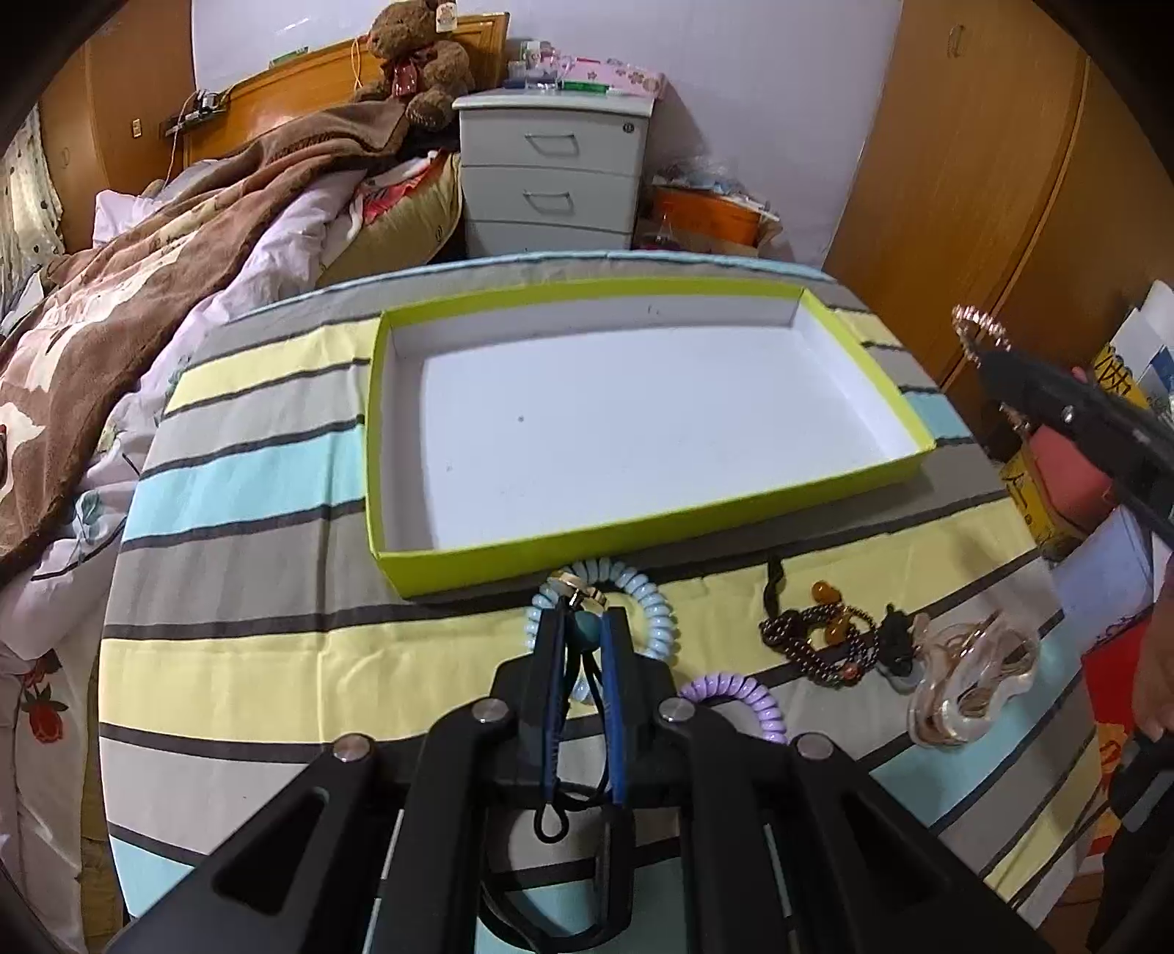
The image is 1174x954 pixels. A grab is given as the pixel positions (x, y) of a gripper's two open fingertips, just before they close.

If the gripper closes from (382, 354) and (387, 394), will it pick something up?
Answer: No

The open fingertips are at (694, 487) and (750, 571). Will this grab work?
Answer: Yes

